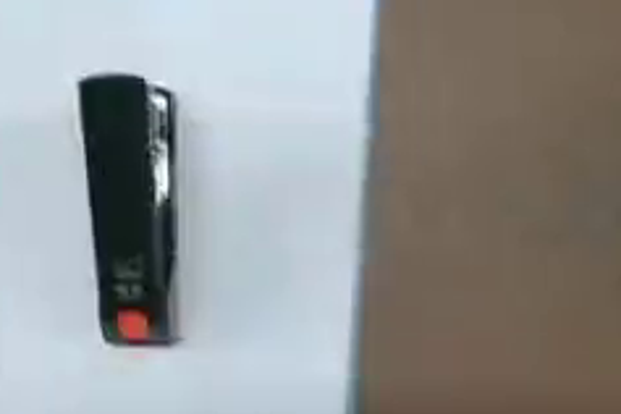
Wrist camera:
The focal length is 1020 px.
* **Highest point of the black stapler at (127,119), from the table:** 79 millimeters
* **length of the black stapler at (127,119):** 131 millimeters
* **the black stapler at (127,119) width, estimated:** 42 millimeters
